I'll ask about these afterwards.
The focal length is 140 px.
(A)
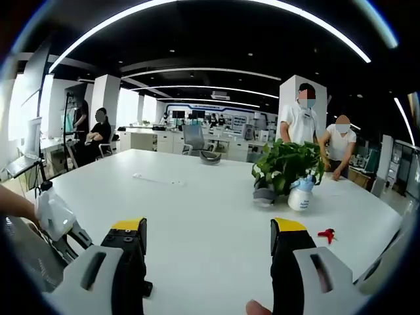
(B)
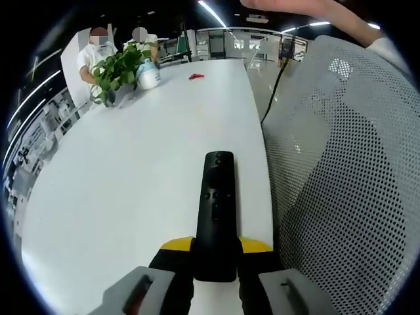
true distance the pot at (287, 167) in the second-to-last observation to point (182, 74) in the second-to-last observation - 12.0 feet
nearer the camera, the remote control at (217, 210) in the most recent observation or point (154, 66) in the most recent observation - The remote control at (217, 210) in the most recent observation
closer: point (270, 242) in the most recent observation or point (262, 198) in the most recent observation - Point (270, 242) in the most recent observation
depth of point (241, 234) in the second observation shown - 0.4 feet
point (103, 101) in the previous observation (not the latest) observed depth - 8.4 feet
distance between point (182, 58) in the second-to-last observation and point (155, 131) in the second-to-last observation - 5.8 feet
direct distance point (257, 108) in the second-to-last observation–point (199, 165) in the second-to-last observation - 13.9 feet
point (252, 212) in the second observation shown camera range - 0.5 feet
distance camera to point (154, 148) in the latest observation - 0.7 feet
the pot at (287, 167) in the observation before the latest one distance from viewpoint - 1.7 feet
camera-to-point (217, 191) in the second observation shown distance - 0.4 feet
